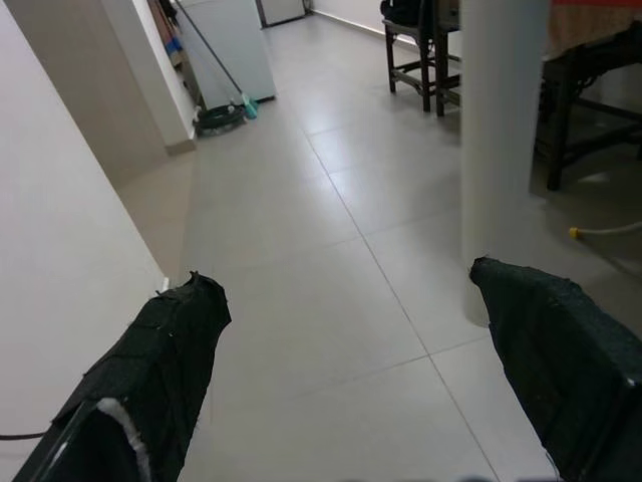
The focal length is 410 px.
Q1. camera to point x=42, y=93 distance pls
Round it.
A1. Its depth is about 0.92 m.

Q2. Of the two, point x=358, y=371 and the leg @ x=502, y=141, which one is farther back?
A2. Point x=358, y=371 is farther.

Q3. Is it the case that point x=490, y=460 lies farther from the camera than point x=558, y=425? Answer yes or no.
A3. Yes.

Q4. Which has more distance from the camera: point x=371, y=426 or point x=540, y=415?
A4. Point x=371, y=426, I'd say.

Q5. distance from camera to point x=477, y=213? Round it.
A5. Maybe 0.91 m.

